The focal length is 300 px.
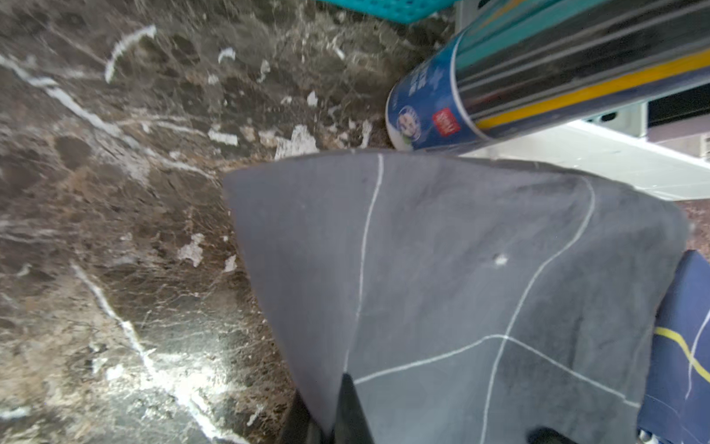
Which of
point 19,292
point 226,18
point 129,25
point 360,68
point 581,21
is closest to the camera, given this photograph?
point 581,21

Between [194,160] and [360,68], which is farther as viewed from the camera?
[360,68]

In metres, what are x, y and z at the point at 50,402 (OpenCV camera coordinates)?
(-0.163, 0.091, 0.142)

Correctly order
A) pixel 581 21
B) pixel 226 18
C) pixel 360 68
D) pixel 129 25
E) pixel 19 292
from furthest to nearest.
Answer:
1. pixel 360 68
2. pixel 226 18
3. pixel 129 25
4. pixel 19 292
5. pixel 581 21

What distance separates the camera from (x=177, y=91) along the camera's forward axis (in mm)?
171

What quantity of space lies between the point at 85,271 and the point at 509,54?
9.42 inches

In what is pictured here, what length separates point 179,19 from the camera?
0.17 metres

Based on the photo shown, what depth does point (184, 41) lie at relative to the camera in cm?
17.2

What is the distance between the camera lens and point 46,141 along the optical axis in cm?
14.2

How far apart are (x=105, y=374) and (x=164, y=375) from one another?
0.03m

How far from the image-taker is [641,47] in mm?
107

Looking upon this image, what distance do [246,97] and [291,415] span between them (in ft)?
0.58

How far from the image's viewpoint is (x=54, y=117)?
0.472ft

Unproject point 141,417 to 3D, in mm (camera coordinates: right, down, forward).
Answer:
(-125, 107, 160)

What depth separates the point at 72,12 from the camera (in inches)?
5.82

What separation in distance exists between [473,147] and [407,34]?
0.389 ft

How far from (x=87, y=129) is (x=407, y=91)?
193 millimetres

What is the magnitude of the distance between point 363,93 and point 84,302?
21.9 cm

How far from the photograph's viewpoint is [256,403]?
0.622ft

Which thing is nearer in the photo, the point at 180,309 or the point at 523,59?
the point at 523,59

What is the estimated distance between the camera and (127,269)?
158mm

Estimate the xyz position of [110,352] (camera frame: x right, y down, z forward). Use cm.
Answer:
(-13.9, 6.9, 15.4)
